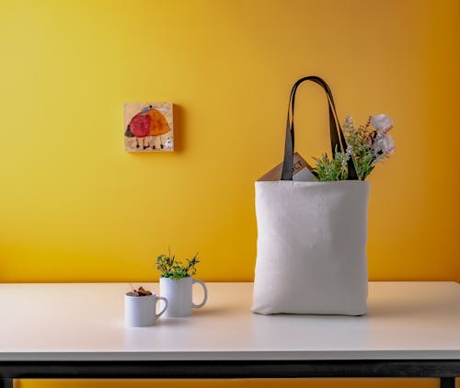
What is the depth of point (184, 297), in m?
1.399
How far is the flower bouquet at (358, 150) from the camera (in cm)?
141.0
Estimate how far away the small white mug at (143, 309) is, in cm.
129.4
